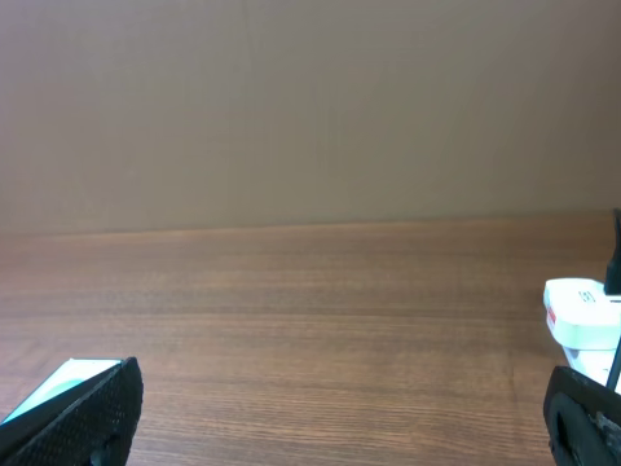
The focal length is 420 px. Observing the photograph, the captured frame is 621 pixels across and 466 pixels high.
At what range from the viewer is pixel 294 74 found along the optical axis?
564mm

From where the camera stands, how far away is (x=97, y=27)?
1.941 ft

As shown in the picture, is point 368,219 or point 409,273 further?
point 368,219

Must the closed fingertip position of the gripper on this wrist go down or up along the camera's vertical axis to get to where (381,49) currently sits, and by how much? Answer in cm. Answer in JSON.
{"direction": "up", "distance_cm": 26.7}

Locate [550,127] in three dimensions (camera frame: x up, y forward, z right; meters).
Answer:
(0.138, 0.520, 0.313)

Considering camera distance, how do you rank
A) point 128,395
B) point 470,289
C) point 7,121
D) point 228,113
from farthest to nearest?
point 7,121 > point 228,113 > point 470,289 > point 128,395

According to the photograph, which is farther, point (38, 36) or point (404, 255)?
point (38, 36)

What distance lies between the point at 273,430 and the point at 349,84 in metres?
0.426

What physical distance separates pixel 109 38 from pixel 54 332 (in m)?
0.393

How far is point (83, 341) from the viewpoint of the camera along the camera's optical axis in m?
0.463

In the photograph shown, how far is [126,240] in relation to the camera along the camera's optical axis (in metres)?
0.711

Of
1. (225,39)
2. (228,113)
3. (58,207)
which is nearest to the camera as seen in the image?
(225,39)

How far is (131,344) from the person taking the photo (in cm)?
44.4

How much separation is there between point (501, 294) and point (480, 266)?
6.1 centimetres

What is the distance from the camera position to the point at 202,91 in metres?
0.602

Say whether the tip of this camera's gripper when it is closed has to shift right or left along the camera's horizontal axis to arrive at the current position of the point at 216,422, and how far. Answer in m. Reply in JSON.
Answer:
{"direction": "left", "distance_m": 0.080}

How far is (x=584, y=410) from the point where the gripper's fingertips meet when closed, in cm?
4.9

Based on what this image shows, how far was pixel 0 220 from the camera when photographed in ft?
2.597

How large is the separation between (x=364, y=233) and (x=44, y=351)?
15.74 inches

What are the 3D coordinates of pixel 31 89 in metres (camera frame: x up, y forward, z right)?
(0.214, 0.658, -0.415)

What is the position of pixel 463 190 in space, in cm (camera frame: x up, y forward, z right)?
(6.0, 58.3, 22.0)

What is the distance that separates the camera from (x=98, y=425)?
0.271 feet

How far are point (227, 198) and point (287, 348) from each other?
0.338m

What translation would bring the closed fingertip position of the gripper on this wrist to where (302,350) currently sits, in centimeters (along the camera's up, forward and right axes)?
(-7.5, 29.9, -1.4)

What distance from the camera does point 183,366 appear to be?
399 mm

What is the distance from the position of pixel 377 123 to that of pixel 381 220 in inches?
5.75

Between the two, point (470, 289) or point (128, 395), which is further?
point (470, 289)
